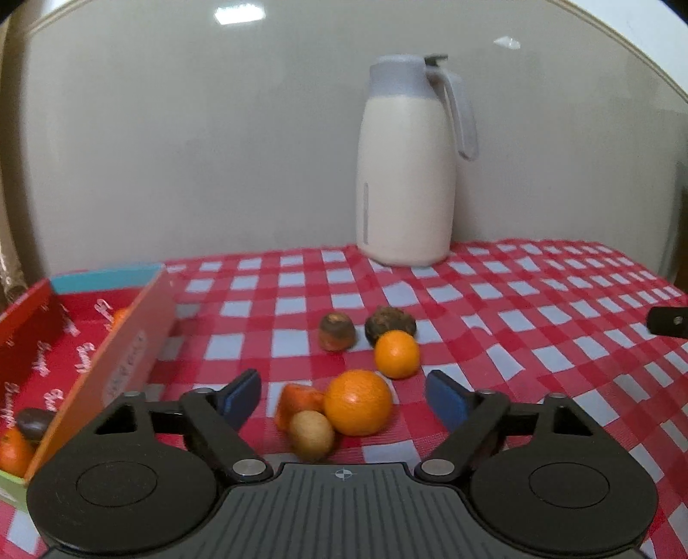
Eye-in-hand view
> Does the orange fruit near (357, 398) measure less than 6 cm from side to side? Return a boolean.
True
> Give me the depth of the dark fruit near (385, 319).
24.7 cm or so.
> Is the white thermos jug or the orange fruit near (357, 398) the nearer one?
The orange fruit, it seems.
